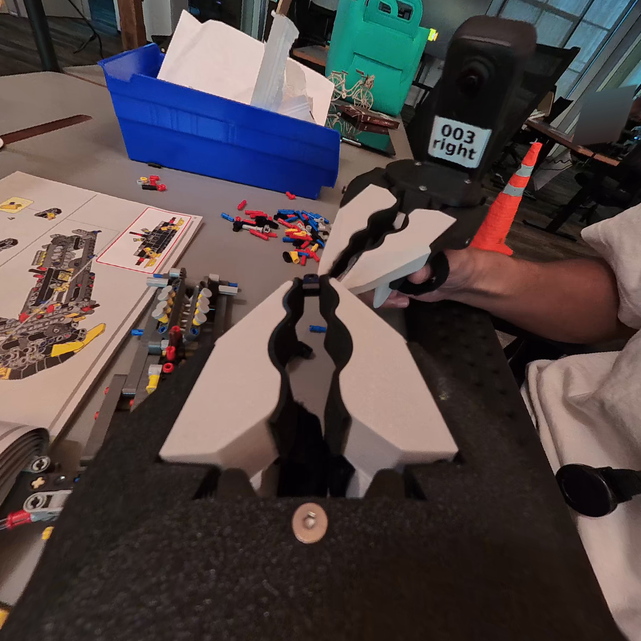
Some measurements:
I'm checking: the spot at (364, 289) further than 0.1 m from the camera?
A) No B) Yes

B

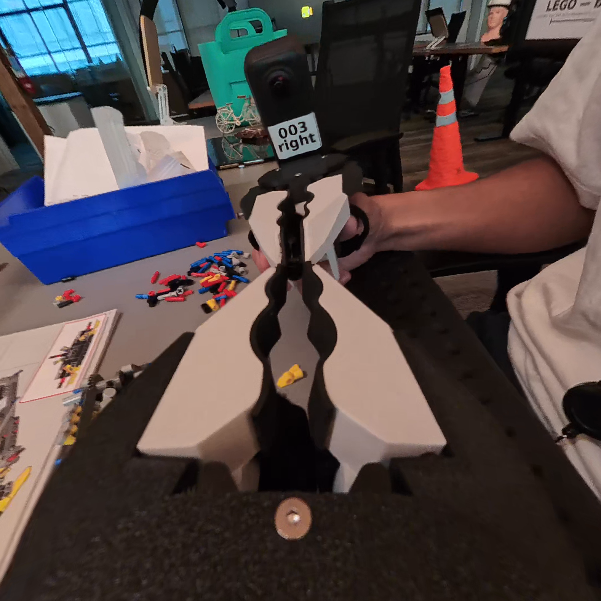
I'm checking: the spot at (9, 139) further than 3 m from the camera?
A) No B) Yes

B

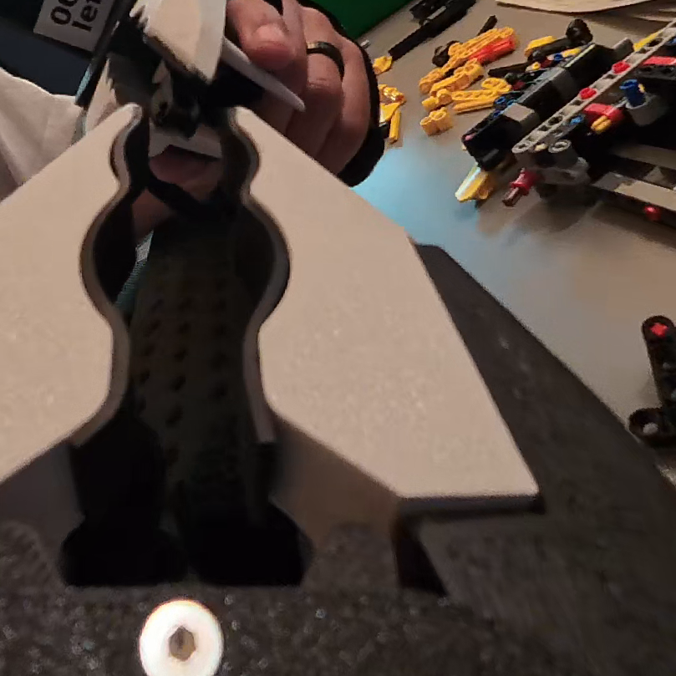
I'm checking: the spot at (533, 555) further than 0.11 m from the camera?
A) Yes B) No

B

